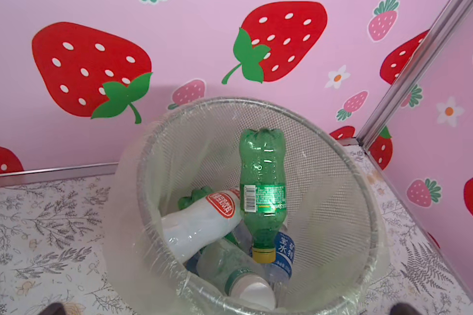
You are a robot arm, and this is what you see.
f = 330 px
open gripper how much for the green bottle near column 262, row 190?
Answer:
2.3 inches.
